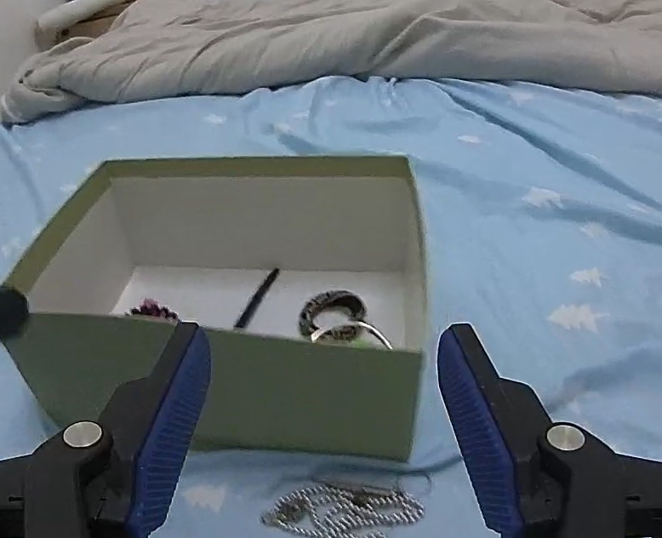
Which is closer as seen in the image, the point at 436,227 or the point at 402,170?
the point at 402,170

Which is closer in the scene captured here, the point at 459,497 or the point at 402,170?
the point at 459,497

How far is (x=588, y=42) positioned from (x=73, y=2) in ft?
4.837

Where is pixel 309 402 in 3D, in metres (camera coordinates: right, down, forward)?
(-0.010, 0.066, 0.255)

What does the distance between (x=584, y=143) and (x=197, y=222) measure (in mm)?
437

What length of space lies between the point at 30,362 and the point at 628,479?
0.298 metres

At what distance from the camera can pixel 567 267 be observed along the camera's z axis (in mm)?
398

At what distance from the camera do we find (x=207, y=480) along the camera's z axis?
280 millimetres

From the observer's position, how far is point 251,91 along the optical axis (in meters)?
0.750

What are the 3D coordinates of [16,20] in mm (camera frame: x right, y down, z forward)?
(-960, -724, 1242)

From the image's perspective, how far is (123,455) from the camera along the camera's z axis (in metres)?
0.077

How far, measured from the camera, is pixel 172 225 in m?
0.406

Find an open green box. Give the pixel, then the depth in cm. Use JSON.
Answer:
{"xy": [237, 390], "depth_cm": 25.6}

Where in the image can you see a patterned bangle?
(333, 301)

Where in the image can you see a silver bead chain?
(344, 513)

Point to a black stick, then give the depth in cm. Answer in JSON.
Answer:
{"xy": [256, 300], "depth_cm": 40.1}

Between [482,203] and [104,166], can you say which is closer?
[104,166]

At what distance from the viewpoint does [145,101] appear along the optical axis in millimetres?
755

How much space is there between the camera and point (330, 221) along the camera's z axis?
39.0 centimetres

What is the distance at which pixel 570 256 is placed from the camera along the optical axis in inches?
16.00

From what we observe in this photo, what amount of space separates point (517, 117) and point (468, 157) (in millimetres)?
125
